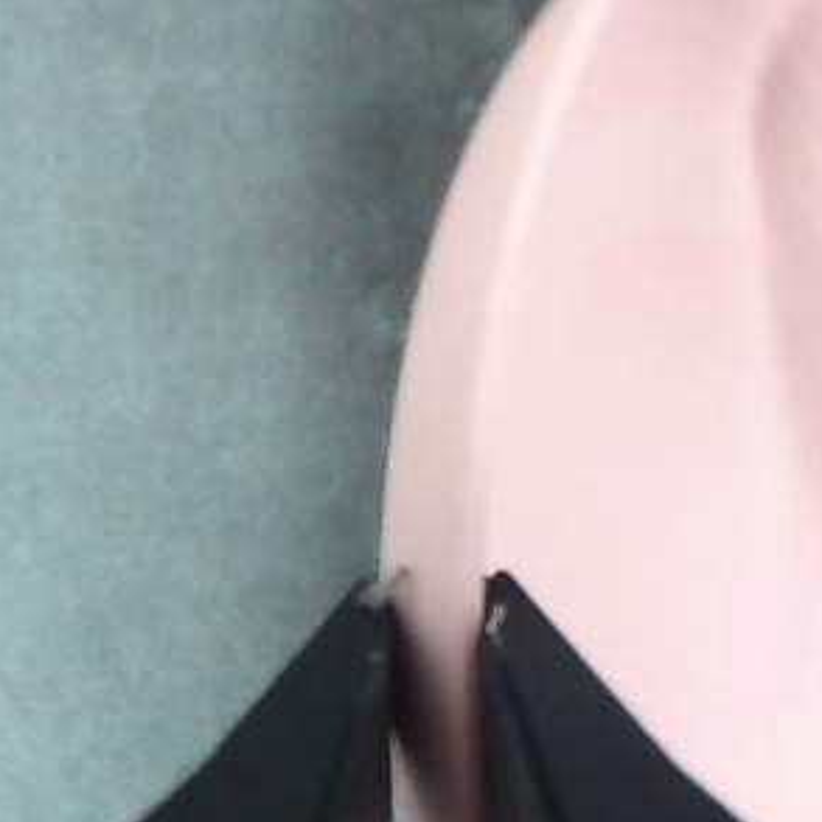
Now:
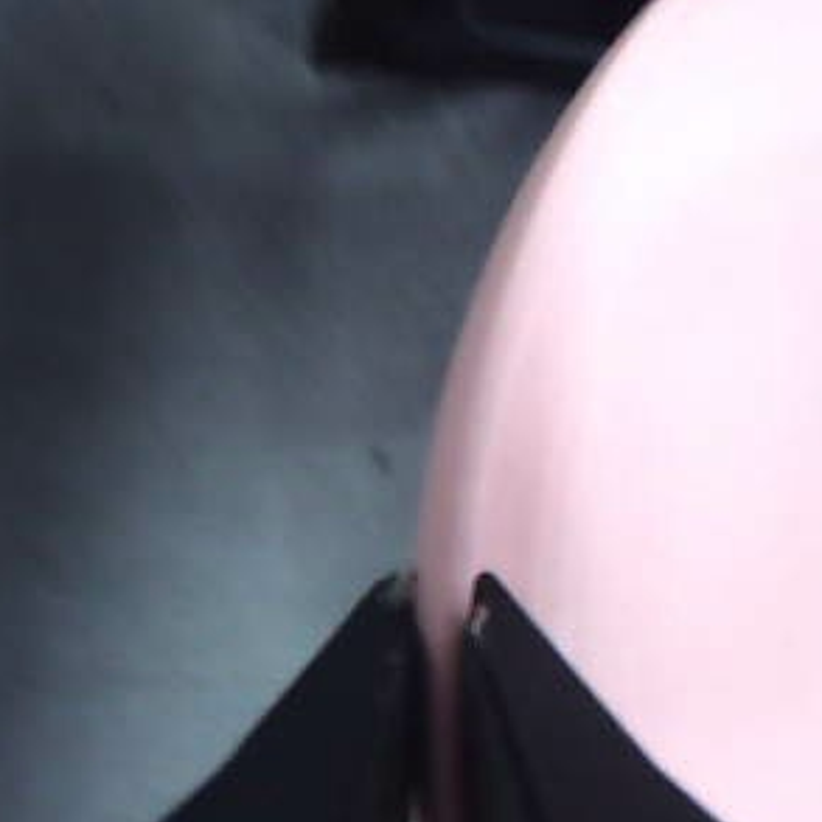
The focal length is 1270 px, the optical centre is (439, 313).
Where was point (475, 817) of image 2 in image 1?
on the gripper
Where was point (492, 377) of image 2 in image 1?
moved
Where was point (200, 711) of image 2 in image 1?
out of view
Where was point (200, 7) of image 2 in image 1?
hidden
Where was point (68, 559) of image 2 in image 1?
out of view
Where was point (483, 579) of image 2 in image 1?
on the gripper
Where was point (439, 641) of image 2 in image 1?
on the gripper
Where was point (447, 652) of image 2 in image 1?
on the gripper
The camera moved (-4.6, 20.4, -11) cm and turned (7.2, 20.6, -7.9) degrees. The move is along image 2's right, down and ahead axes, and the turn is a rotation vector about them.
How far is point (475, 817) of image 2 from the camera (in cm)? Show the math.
Same point in image 1: it moves with the camera, so can't triangulate
Depth by eye ~ 10.7 cm
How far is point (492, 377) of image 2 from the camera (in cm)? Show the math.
Same point in image 1: it moved, so can't triangulate
Depth by eye ~ 11.0 cm
